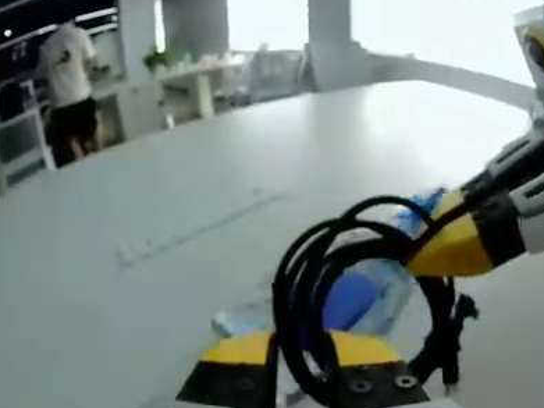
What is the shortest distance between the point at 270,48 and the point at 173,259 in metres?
2.796

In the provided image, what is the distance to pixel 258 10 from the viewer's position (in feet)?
10.979

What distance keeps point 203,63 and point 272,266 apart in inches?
130.38

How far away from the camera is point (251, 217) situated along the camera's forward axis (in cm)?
45.1

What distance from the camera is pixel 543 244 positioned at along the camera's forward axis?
0.089m

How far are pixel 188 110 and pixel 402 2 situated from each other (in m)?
2.855

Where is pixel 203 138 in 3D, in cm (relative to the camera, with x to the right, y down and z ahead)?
(-19.3, -18.3, 80.1)

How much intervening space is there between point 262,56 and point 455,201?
269.4 cm

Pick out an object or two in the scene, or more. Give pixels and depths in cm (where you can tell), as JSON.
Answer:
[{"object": "white table", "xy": [78, 300], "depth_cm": 31.4}, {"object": "power strip", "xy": [196, 226], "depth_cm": 44.2}, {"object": "coiled black cable", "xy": [287, 286]}]

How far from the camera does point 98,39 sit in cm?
408.3

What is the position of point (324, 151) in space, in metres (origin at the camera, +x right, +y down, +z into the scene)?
(0.120, -0.122, 0.662)

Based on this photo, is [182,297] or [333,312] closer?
[333,312]

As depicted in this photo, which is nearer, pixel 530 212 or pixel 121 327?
pixel 530 212

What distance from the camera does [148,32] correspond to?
4449mm

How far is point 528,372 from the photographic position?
172 millimetres

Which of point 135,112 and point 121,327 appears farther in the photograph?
point 135,112

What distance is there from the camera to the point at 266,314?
278 millimetres

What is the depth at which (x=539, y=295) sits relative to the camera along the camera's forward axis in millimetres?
245
